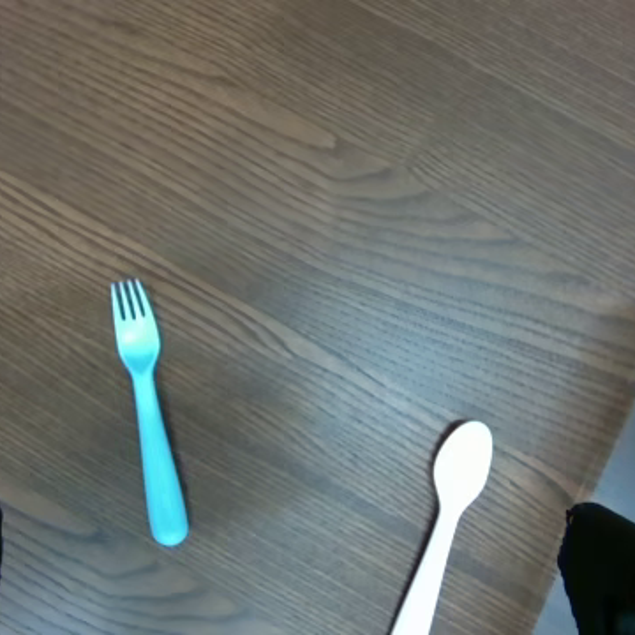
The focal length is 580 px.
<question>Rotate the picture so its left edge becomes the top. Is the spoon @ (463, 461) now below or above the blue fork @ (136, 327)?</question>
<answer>below</answer>
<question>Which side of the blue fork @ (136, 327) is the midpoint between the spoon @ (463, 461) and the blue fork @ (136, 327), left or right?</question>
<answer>right</answer>
